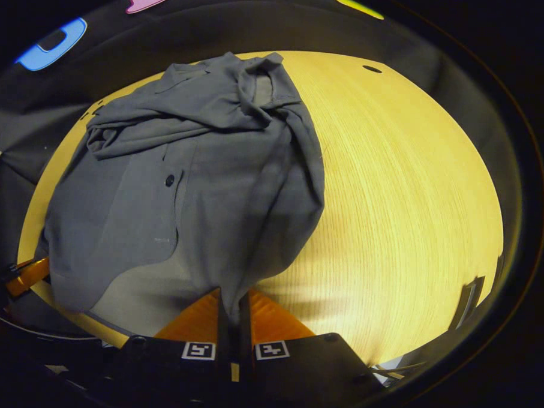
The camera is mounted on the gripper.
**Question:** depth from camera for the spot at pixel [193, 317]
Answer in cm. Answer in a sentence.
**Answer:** The camera sees the spot at pixel [193, 317] at a depth of 9.0 cm.

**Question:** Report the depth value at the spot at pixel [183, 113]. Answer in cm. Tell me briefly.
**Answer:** The depth of the spot at pixel [183, 113] is 19.3 cm.

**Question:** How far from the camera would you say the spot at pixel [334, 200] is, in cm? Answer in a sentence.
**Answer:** The distance from the camera to the spot at pixel [334, 200] is 17.3 cm.

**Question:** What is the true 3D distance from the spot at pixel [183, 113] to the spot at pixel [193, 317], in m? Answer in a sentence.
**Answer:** The distance of the spot at pixel [183, 113] from the spot at pixel [193, 317] is about 0.237 m.

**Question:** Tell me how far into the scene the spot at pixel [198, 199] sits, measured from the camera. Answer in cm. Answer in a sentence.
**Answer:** Measured from the camera, the spot at pixel [198, 199] is 17.6 cm away.

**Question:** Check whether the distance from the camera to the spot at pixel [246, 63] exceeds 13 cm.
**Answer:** yep

